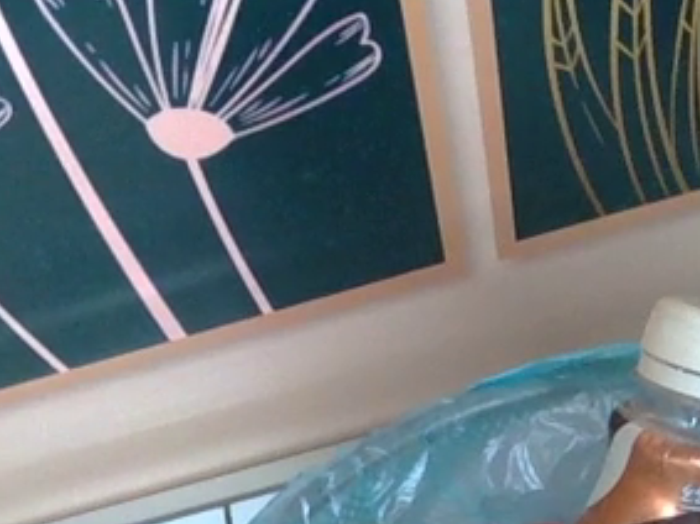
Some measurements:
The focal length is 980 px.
depth of point (171, 418) relative to point (112, 161), how much more
Measure in centimetres. No need to be exact.
Answer: 13
Point (416, 285) to point (629, 295), how far in centimetres? No need to be exact.
Answer: 14
How far does point (387, 305) lie from the point of view of this shot in centimetres? No need to be exact.
Answer: 59
Depth of point (416, 285) from the viewer in centimetres? No need to be exact.
Answer: 59
Am I right that point (174, 253) is closer to the camera than point (629, 295), or not?
Answer: yes
Does point (265, 357) sit beyond the 80 cm mark from the camera?
Answer: no
Please determine how far apart point (171, 418) and point (387, 305) are. Measure in centimetres. No need to be exact.
Answer: 16
